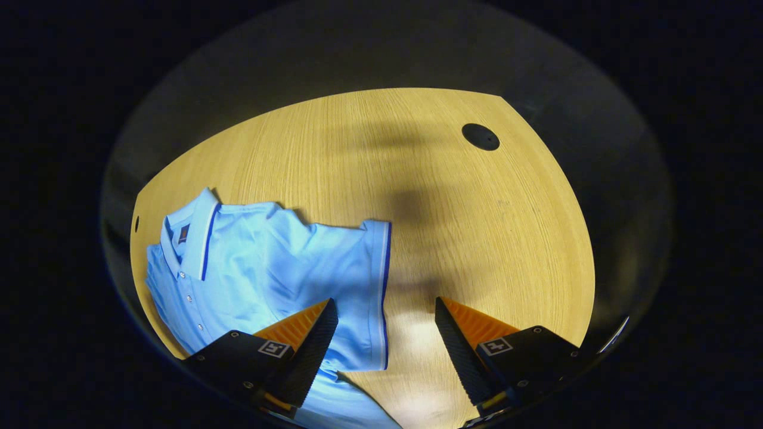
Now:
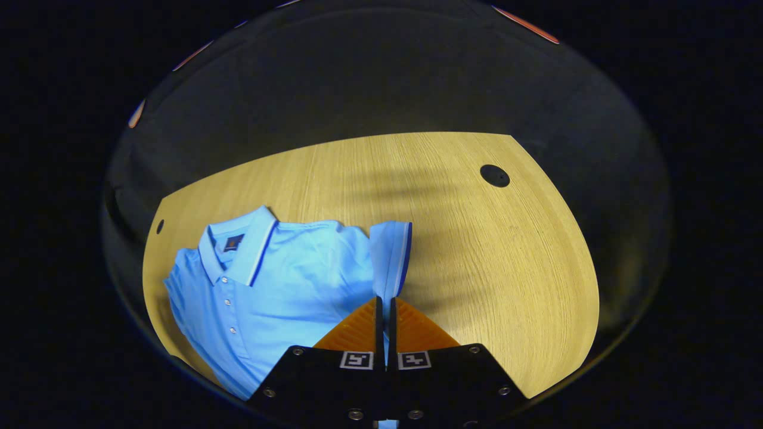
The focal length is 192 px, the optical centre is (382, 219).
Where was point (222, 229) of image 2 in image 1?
[177, 219]
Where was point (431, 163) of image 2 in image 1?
[398, 120]
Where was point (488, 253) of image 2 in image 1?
[469, 237]
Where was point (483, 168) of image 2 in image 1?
[465, 127]
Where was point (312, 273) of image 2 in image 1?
[250, 267]
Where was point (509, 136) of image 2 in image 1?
[498, 96]
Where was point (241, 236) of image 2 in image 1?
[188, 225]
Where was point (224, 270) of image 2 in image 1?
[180, 265]
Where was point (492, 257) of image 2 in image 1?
[474, 243]
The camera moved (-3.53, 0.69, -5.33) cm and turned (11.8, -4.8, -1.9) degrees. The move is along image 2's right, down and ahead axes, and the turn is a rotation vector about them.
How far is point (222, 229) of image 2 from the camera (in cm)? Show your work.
Match in image 1: (177, 219)
Lens distortion: too large to triangulate
Depth by eye ≈ 23.8 cm
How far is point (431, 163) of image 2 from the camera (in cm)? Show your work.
Match in image 1: (398, 120)
Lens distortion: too large to triangulate
Depth by eye ≈ 29.6 cm
